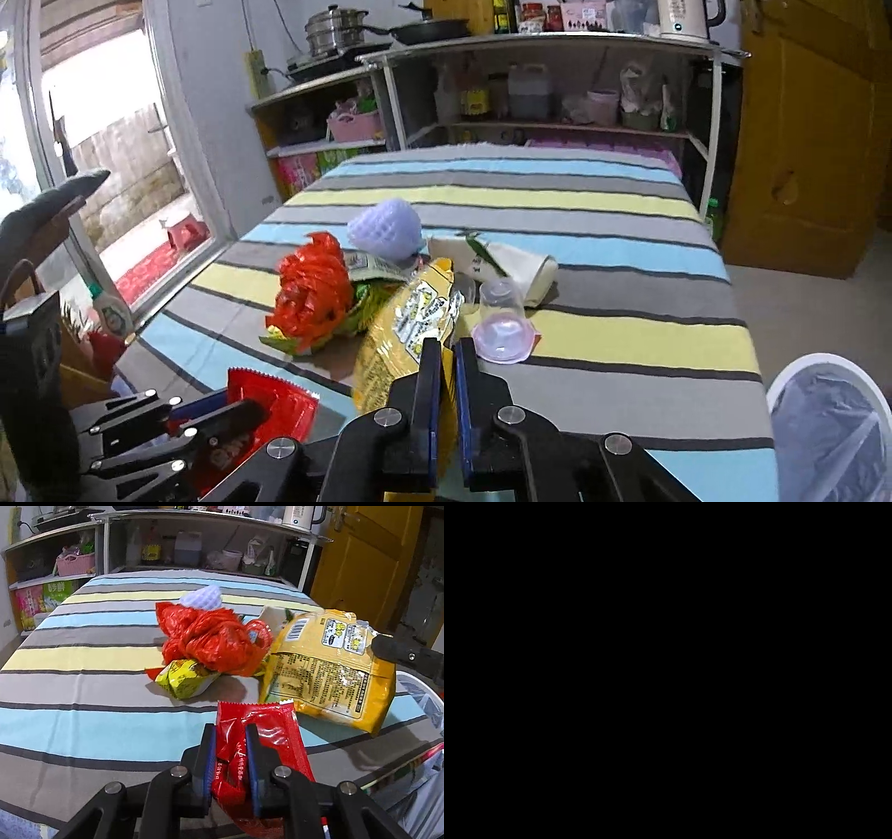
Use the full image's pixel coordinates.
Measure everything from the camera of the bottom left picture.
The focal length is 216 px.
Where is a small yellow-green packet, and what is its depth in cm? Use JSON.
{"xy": [185, 679], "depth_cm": 16.2}
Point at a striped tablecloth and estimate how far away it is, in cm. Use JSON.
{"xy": [76, 653], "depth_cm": 20.5}
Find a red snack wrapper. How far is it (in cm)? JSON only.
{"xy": [276, 730], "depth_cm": 12.9}
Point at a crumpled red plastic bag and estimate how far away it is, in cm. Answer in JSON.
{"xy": [213, 639], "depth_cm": 15.6}
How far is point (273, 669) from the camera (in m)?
0.186
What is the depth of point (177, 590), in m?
0.406
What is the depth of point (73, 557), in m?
0.711
